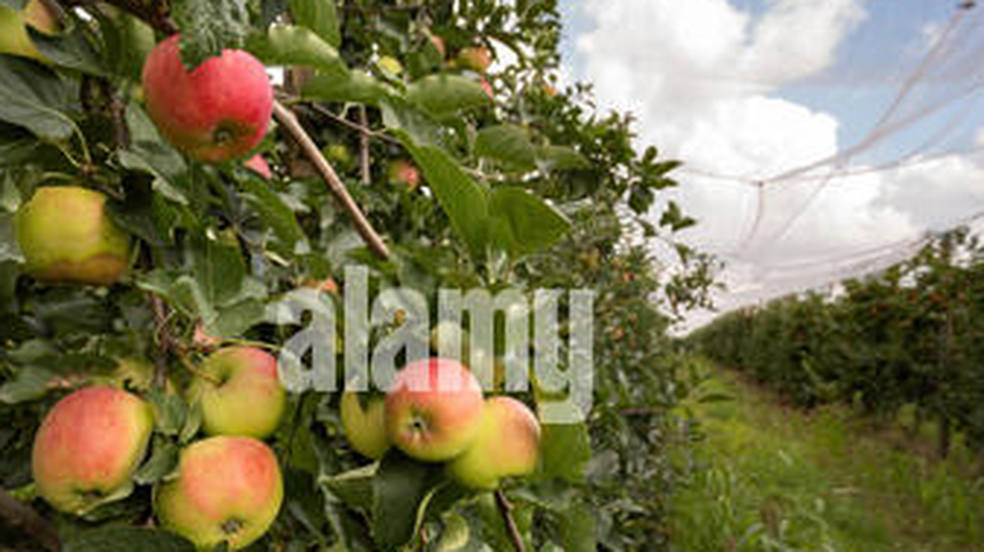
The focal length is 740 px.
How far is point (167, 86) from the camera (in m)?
0.395
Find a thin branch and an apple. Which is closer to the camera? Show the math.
Thin branch: at (331, 179), depth ≈ 46.3 cm
Apple: at (208, 100), depth ≈ 39.4 cm
Comparison: 39.4 < 46.3
Closer to the camera: apple
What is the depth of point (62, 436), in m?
0.447
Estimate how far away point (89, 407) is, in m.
0.449
